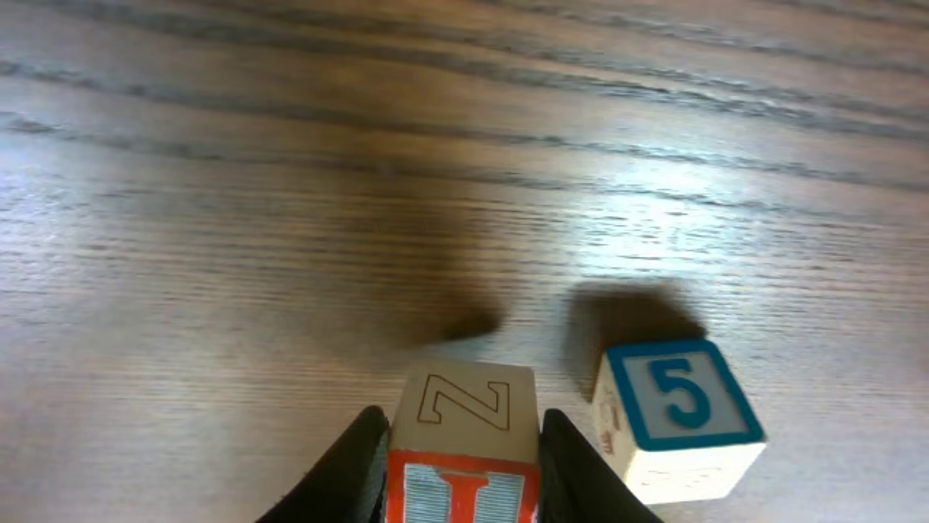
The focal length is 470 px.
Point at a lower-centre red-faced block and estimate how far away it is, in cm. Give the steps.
Pixel: (462, 456)
Edges: (389, 441), (537, 441)
Apparent size = 537 - 389 = 148 px
Actual size ≈ 2.7 cm
Distance = focal length × actual size / apparent size = 470 × 2.7 / 148 = 8.6 cm
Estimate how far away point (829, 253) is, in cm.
10.8
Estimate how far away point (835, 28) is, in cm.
7.5
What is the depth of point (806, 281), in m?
0.114
